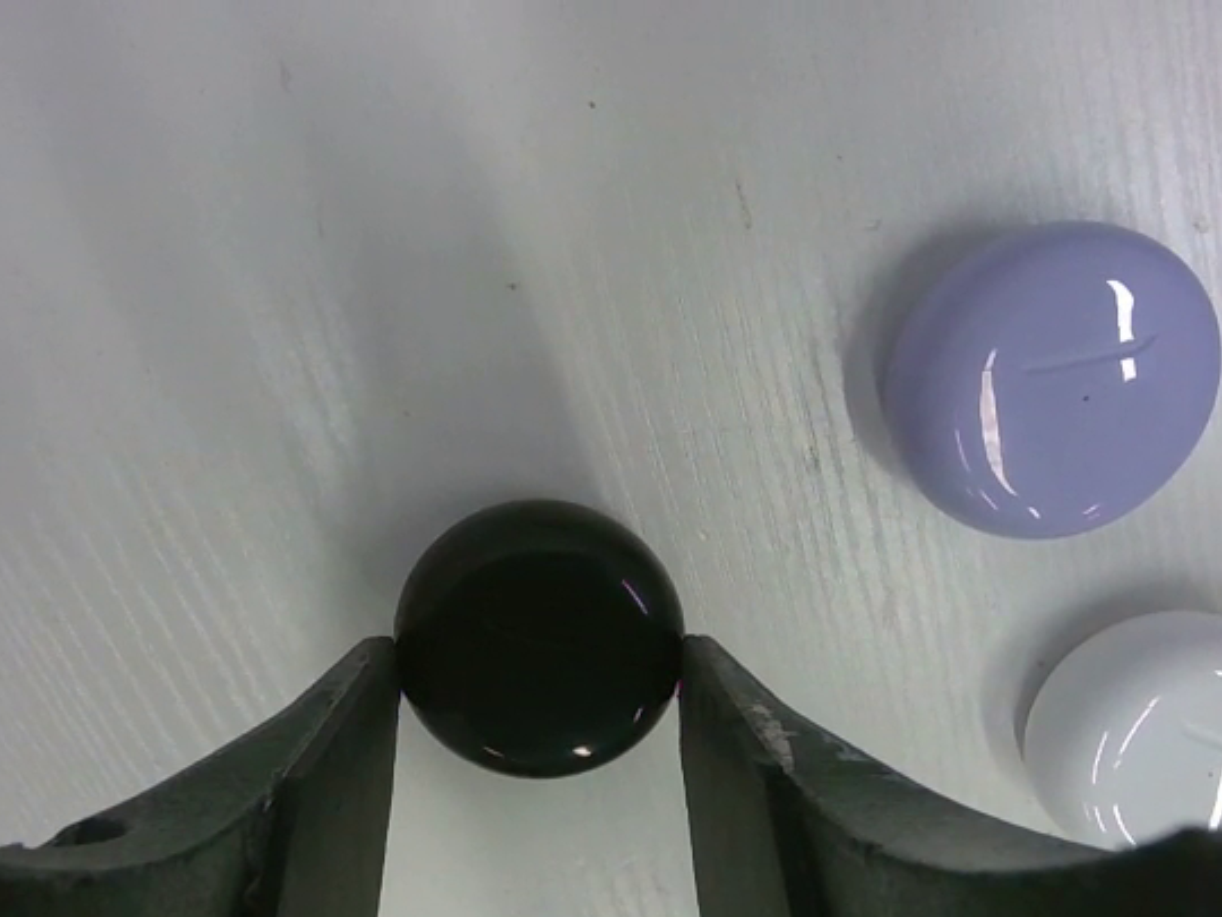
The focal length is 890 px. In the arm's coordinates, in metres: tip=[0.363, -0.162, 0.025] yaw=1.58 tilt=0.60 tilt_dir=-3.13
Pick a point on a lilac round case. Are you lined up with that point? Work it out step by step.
Lilac round case: pixel (1051, 376)
Spot straight below the gripper: (538, 655)
Offset right in the picture: about 0.076 m
Offset up in the picture: about 0.047 m
Picture right, in the arm's axes = (cos(yaw), sin(yaw)) = (cos(1.58), sin(1.58)) = (-0.009, 1.000)
Picture up, in the arm's axes = (-sin(yaw), cos(yaw)) = (-1.000, -0.009)
Move = offset right * picture right + offset up * picture up = 0.076 * (-0.009, 1.000) + 0.047 * (-1.000, -0.009) = (-0.048, 0.076) m
New position = tip + move = (0.363, -0.162) + (-0.048, 0.076) = (0.315, -0.086) m
Distance to move = sqrt((-0.048)^2 + 0.076^2) = 0.090 m
Lined up (within 0.02 m)? 0.090 >= 0.02, so no
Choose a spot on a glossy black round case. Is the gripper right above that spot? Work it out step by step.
Glossy black round case: pixel (539, 612)
Spot straight below the gripper: (538, 655)
Offset right in the picture: about 0.001 m
Offset up in the picture: about 0.014 m
Picture right, in the arm's axes = (cos(yaw), sin(yaw)) = (cos(1.58), sin(1.58)) = (-0.009, 1.000)
Picture up, in the arm's axes = (-sin(yaw), cos(yaw)) = (-1.000, -0.009)
Move = offset right * picture right + offset up * picture up = 0.001 * (-0.009, 1.000) + 0.014 * (-1.000, -0.009) = (-0.014, 0.001) m
New position = tip + move = (0.363, -0.162) + (-0.014, 0.001) = (0.349, -0.161) m
Distance to move = sqrt((-0.014)^2 + 0.001^2) = 0.014 m
Lined up (within 0.02 m)? 0.014 < 0.02, so yes
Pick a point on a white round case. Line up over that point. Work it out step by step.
White round case: pixel (1150, 730)
Spot straight below the gripper: (538, 655)
Offset right in the picture: about 0.106 m
Offset up in the picture: about -0.013 m
Picture right, in the arm's axes = (cos(yaw), sin(yaw)) = (cos(1.58), sin(1.58)) = (-0.009, 1.000)
Picture up, in the arm's axes = (-sin(yaw), cos(yaw)) = (-1.000, -0.009)
Move = offset right * picture right + offset up * picture up = 0.106 * (-0.009, 1.000) + (-0.013) * (-1.000, -0.009) = (0.012, 0.106) m
New position = tip + move = (0.363, -0.162) + (0.012, 0.106) = (0.375, -0.056) m
Distance to move = sqrt(0.012^2 + 0.106^2) = 0.107 m
Lined up to begin with (within 0.02 m)? 0.107 >= 0.02, so no
